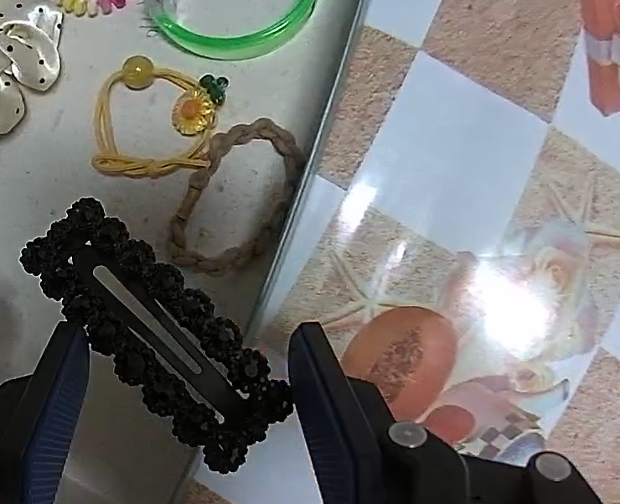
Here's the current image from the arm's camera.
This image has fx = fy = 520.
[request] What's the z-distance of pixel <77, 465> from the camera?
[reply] 20.1 cm.
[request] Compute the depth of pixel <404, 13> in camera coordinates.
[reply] 20.0 cm.
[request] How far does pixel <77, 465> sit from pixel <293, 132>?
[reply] 17.2 cm.
